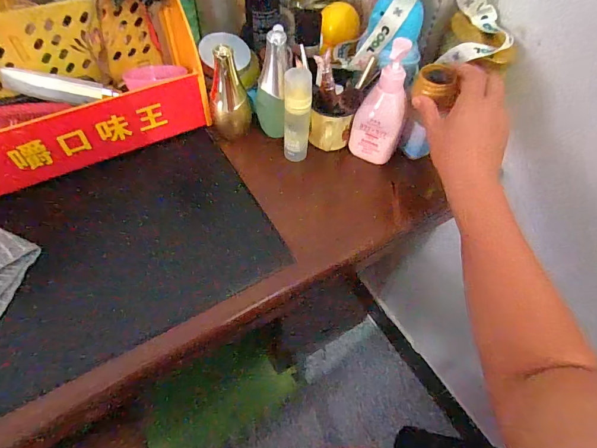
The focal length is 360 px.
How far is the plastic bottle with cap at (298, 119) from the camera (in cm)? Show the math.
Edges: (298, 66), (297, 162)
Physical span ≈ 13.1 cm
Span in the image = sqrt((298 - 297)^2 + (162 - 66)^2) = 96 px
Distance from the camera = focal length * physical span / span in the image = 360 * 13.1 / 96 = 49.1 cm
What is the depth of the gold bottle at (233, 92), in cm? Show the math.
Edges: (218, 45), (236, 138)
Physical span ≈ 13.2 cm
Span in the image = sqrt((236 - 218)^2 + (138 - 45)^2) = 95 px
Distance from the camera = focal length * physical span / span in the image = 360 * 13.2 / 95 = 50.0 cm
